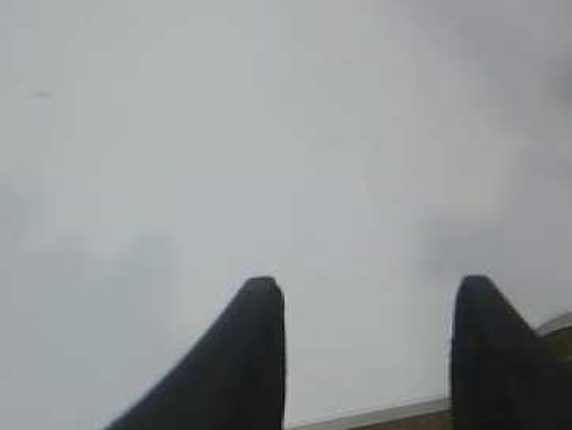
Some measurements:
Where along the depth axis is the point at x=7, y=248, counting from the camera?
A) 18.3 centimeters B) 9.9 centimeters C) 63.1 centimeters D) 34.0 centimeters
D
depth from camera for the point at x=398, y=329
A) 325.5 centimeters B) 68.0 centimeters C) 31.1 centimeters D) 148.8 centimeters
C
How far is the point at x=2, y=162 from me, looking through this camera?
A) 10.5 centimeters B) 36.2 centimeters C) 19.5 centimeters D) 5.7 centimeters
B
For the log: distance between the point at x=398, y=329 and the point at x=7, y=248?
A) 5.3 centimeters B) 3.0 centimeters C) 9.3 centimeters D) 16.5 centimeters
D
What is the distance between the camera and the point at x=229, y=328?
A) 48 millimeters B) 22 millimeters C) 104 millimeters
C
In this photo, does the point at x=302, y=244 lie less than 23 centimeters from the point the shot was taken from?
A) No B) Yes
A
